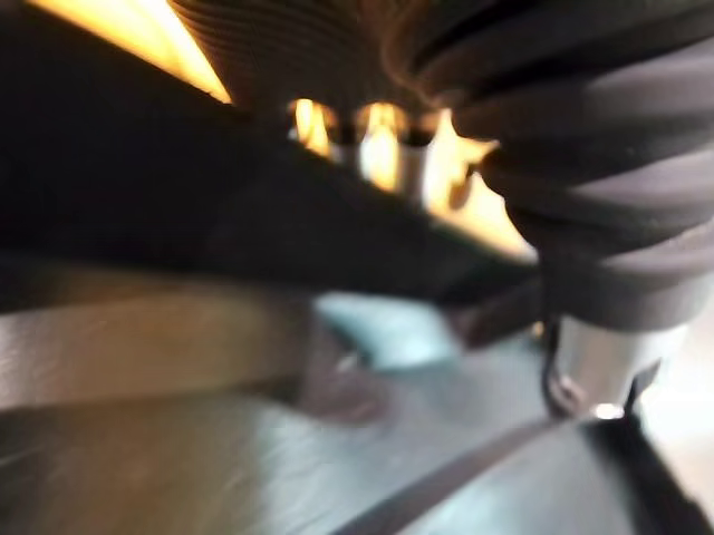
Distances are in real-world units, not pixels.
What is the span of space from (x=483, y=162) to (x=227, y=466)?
0.083m

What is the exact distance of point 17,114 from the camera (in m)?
0.059

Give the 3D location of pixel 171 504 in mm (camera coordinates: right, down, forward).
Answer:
(-40, 46, 69)

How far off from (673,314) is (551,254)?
26mm

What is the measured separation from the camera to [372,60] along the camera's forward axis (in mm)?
76

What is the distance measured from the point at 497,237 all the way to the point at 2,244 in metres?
0.142

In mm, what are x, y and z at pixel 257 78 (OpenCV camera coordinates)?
(-27, -49, 84)

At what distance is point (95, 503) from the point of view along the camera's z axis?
0.062 metres

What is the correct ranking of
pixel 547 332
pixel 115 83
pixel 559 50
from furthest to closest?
1. pixel 547 332
2. pixel 115 83
3. pixel 559 50

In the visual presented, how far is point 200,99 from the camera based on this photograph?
70 millimetres

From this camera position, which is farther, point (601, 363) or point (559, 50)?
point (601, 363)

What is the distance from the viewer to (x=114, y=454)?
0.067 meters

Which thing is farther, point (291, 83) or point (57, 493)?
point (291, 83)

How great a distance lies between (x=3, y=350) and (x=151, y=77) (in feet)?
0.197

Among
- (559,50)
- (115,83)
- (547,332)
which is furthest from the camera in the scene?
(547,332)

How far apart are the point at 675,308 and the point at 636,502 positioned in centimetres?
13.0

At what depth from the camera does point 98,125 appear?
0.065 metres

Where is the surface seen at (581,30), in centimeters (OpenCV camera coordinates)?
(2.4, -2.8, 3.7)

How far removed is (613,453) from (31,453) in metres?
0.194

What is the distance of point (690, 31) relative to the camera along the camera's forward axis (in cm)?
4.2

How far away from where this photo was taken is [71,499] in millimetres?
61

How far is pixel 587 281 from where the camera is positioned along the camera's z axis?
6.5 centimetres

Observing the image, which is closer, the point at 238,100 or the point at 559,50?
the point at 559,50
